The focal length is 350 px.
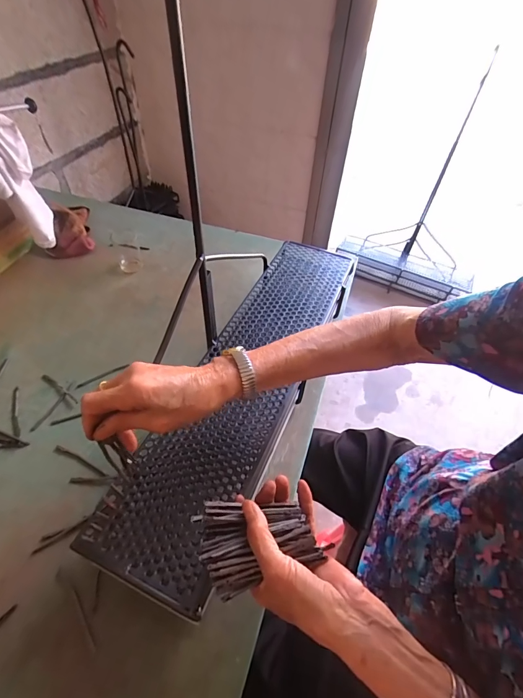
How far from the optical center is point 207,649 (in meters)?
0.37

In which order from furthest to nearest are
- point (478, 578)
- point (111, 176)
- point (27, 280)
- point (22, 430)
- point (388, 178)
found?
point (111, 176)
point (388, 178)
point (27, 280)
point (22, 430)
point (478, 578)

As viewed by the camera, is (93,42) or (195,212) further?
(93,42)

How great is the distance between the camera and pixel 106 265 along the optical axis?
30.99 inches

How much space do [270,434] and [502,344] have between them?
27.6 centimetres

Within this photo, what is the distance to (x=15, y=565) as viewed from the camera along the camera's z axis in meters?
0.41

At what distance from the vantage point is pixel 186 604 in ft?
1.08

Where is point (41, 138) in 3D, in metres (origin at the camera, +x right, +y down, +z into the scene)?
(-0.807, -0.773, 1.281)

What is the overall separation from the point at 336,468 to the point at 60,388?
47.7 cm

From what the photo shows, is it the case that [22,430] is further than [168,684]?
Yes

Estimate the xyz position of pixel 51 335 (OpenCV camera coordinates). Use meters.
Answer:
(-0.403, -0.027, 0.668)

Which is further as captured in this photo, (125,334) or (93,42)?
(93,42)

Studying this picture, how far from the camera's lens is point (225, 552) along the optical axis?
1.003 ft

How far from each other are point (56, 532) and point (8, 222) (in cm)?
64.0

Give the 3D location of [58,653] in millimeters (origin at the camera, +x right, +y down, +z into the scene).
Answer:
(-209, 314, 360)

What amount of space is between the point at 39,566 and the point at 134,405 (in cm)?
26.9

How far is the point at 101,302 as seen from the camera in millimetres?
727

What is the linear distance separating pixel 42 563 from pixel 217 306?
1.626 feet

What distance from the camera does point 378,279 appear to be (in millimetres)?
1717

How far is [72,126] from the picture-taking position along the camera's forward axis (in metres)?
1.31

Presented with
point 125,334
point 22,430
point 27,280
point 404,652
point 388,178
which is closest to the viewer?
point 404,652

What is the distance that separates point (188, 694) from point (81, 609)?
0.473 feet

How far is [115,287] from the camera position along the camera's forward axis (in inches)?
29.86
